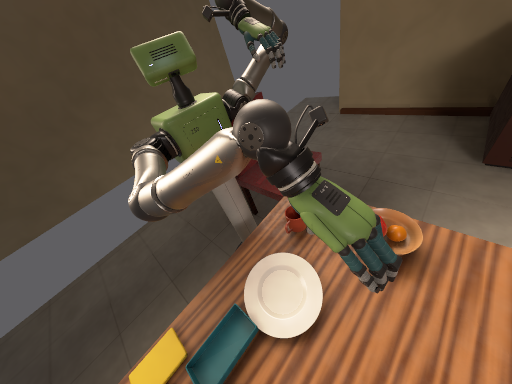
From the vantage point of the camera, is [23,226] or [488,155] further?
[23,226]

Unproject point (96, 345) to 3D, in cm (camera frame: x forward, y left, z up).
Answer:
(147.1, 128.2, -123.4)

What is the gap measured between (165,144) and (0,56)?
12.087ft

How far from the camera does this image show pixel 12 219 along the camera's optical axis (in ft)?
9.13

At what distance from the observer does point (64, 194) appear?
311.7 centimetres

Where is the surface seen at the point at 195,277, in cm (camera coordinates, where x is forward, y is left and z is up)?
(166.7, 55.1, -77.9)

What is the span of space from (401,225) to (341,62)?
3.02 metres

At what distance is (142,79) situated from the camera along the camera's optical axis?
343.2 centimetres

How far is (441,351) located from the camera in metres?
0.46

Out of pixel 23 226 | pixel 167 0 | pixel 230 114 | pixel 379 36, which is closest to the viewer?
pixel 230 114

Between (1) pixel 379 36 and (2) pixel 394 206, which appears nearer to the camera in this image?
(2) pixel 394 206

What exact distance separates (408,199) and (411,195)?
0.06m

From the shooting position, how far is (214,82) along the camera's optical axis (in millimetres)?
4451

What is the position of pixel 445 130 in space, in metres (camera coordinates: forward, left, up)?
(2.152, -2.228, 0.723)

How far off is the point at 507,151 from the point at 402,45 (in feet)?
5.48

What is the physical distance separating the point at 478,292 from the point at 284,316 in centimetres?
55.7

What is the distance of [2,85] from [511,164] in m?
5.64

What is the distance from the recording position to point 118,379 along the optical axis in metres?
1.26

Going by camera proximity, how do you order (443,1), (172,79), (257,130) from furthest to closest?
1. (443,1)
2. (172,79)
3. (257,130)

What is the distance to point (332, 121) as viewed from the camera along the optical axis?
3.08 meters

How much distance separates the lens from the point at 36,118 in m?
2.67

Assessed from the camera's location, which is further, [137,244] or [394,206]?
[137,244]

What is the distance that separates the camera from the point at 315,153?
5.348ft
